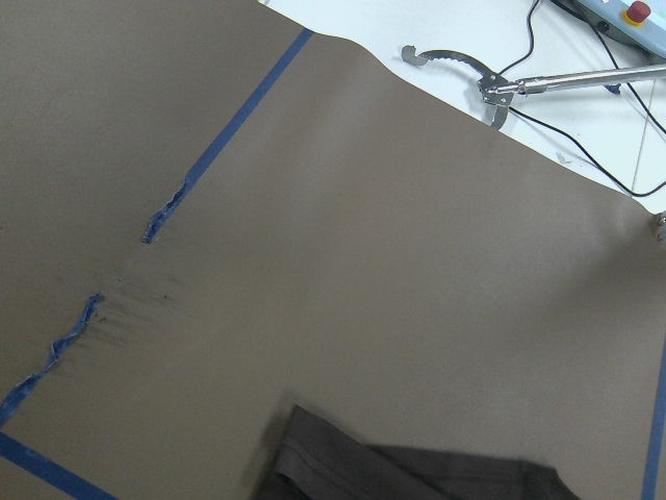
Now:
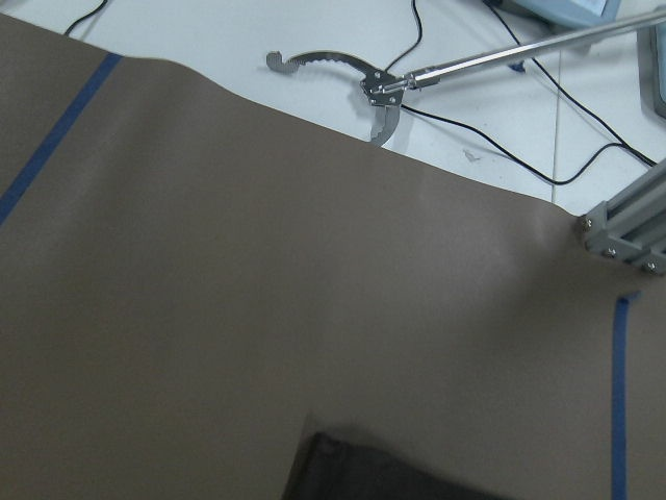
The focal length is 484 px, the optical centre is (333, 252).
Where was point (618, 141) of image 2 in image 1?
out of view
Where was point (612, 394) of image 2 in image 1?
out of view
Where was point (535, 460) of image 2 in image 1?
out of view
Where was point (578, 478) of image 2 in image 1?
out of view
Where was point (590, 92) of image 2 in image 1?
out of view
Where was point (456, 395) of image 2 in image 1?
out of view
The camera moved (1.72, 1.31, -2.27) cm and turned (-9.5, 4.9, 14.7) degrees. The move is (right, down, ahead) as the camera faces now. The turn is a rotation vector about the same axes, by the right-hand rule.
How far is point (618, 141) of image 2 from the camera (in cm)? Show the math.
In image 1: out of view, so can't triangulate
Depth by eye ≈ 46.0 cm
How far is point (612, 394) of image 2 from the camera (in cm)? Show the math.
In image 1: out of view, so can't triangulate
Depth by eye ≈ 37.7 cm
